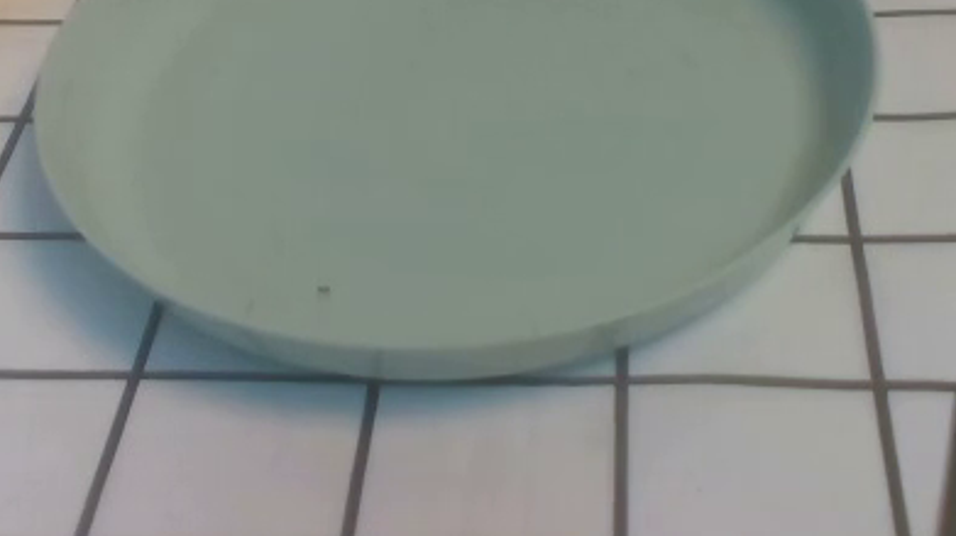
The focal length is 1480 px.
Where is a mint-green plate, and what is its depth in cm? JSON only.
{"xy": [433, 106], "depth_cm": 36.8}
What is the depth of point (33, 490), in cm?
29.5
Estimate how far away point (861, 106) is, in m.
0.34
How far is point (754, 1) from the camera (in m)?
0.39
